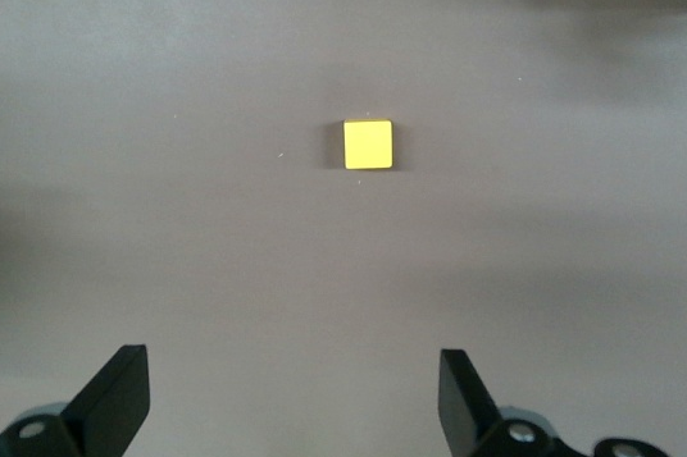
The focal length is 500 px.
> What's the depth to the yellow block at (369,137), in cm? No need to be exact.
approximately 54 centimeters
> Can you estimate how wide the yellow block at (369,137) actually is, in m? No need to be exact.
approximately 0.05 meters
